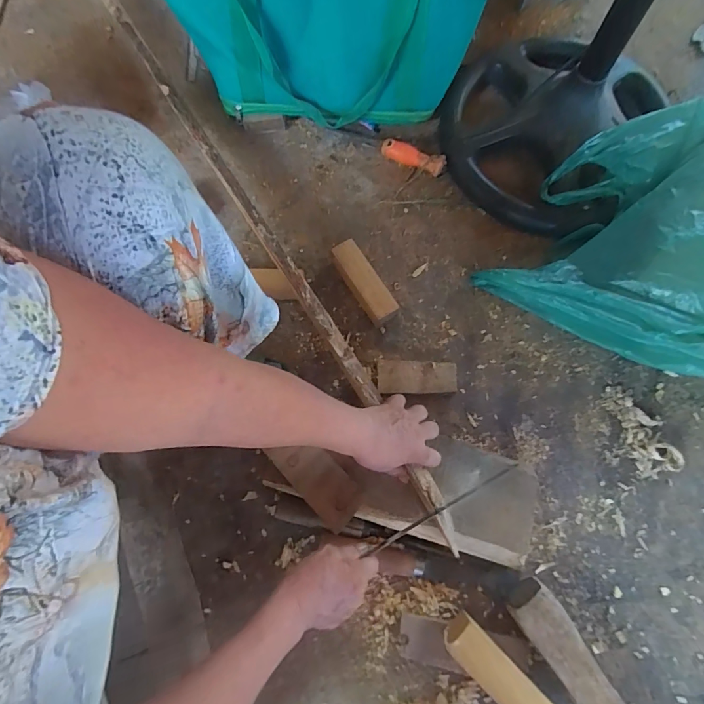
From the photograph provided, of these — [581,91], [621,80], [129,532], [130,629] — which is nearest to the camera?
[130,629]

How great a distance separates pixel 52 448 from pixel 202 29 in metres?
0.685

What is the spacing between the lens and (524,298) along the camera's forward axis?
613 millimetres

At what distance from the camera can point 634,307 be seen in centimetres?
54.4

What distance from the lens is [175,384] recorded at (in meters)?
0.225

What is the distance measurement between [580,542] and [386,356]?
1.189 ft

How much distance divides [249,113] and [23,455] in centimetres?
70.1

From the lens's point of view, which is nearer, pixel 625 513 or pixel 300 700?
pixel 300 700

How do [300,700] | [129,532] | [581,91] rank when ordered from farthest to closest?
[581,91]
[300,700]
[129,532]

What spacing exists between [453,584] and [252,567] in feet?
0.874

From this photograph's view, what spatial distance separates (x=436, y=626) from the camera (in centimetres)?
51.4

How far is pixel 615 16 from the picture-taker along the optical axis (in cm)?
53.0

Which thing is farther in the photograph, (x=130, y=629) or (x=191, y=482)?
(x=191, y=482)

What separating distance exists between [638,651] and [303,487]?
0.478 metres

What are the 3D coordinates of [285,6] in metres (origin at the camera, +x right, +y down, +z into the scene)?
(-0.096, -0.497, 0.584)

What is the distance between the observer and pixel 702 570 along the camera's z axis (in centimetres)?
54.1

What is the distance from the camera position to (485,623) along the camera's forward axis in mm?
520

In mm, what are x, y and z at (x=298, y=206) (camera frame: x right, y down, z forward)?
(-91, -248, 689)

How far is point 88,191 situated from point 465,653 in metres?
0.569

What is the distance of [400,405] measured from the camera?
1.643 feet

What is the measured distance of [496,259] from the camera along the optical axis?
65.9 cm

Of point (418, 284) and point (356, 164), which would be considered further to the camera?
point (356, 164)

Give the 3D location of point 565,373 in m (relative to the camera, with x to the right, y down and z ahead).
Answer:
(0.320, 0.032, 0.610)
